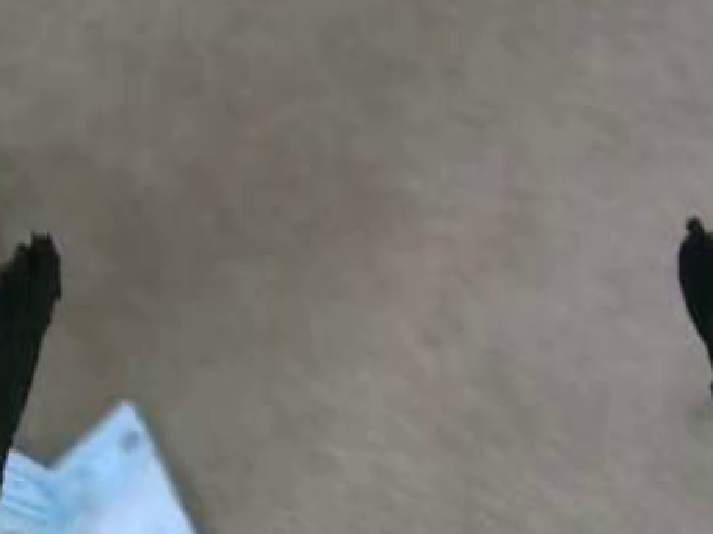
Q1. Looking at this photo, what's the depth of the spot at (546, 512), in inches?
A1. 11.5 inches.

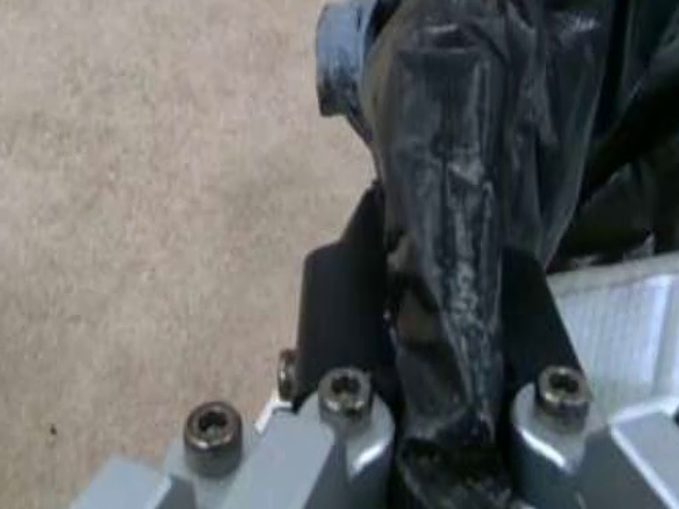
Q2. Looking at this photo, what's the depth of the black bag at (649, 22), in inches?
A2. 6.3 inches.

